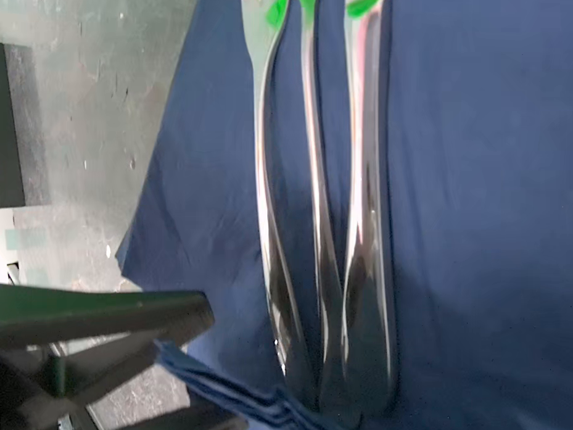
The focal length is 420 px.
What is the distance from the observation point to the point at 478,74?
0.08m

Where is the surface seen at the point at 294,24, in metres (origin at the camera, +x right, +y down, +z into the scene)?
(0.002, -0.050, 0.122)

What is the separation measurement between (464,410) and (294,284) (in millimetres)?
59

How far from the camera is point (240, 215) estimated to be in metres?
0.15

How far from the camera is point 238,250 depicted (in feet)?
0.50

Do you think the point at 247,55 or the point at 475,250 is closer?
the point at 475,250

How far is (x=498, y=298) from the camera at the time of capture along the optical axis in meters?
0.08

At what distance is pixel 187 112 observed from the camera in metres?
0.17

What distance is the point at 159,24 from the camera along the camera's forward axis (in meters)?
0.19

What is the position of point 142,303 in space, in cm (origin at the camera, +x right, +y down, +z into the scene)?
(-4.3, 2.5, 12.3)

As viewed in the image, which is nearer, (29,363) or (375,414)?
(375,414)

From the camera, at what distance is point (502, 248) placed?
3.17 inches

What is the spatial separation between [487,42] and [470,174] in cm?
2.3

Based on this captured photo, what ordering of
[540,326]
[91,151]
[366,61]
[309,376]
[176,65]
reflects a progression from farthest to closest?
[91,151]
[176,65]
[309,376]
[366,61]
[540,326]

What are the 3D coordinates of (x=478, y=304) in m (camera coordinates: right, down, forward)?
(0.041, 0.018, 0.086)

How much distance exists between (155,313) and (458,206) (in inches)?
3.52

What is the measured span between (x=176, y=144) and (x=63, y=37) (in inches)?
7.07

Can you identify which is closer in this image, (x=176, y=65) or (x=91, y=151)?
(x=176, y=65)

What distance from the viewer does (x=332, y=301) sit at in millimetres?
118

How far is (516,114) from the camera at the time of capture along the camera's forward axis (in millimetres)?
76

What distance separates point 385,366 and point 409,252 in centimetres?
2.9

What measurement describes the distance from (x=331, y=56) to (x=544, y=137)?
58 millimetres

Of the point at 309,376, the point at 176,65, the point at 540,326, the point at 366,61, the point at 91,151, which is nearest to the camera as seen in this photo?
the point at 540,326
